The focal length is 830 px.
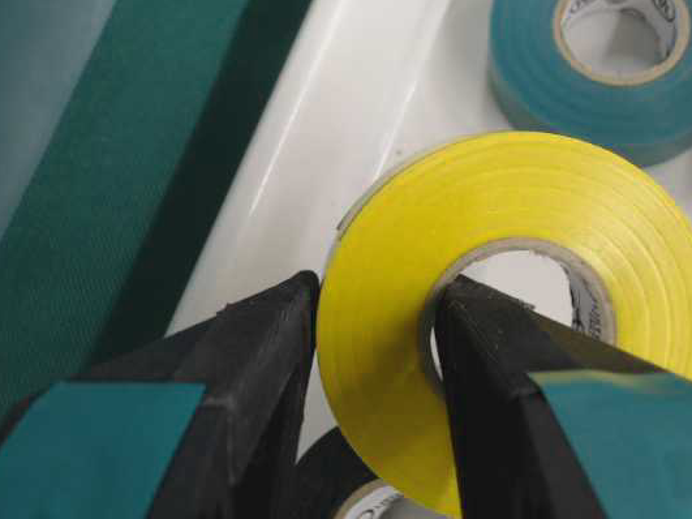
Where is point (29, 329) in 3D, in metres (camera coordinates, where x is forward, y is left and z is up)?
(0.244, 0.093, -0.021)

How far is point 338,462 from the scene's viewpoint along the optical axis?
20.8 cm

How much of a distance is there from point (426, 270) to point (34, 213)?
0.536 ft

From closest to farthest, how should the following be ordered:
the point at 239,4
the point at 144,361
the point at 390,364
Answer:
the point at 144,361
the point at 390,364
the point at 239,4

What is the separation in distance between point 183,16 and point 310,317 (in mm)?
158

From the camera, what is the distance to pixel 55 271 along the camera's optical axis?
9.76 inches

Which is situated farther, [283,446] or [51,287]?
[51,287]

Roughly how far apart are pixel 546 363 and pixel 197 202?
0.564ft

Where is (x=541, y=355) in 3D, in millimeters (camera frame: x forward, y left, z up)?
(95, -22, -11)

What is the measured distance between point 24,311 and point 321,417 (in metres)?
0.096

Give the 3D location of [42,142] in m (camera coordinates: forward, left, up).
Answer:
(0.259, 0.095, 0.036)

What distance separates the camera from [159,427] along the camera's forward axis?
80mm

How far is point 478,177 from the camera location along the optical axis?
13.0 cm

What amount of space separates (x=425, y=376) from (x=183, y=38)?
168 mm

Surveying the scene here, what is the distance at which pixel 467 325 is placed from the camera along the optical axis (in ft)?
0.361

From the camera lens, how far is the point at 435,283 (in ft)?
0.437

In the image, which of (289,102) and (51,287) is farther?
(51,287)

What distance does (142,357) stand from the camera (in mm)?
104

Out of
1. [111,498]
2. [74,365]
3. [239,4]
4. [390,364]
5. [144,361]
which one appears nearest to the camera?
[111,498]

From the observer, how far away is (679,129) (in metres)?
0.217

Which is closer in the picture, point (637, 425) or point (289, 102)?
point (637, 425)

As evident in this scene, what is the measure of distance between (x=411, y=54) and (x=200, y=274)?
0.096 m

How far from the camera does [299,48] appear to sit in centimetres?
21.4
